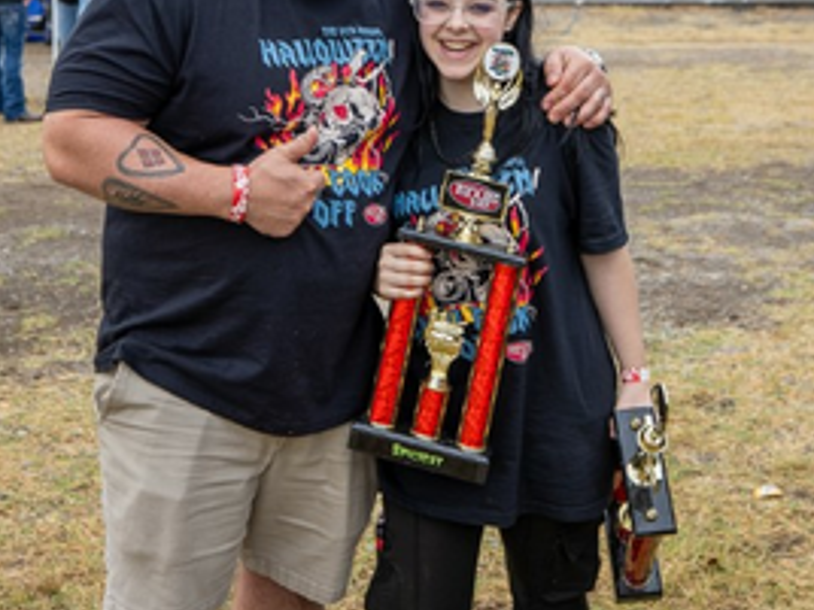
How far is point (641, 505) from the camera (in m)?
2.543
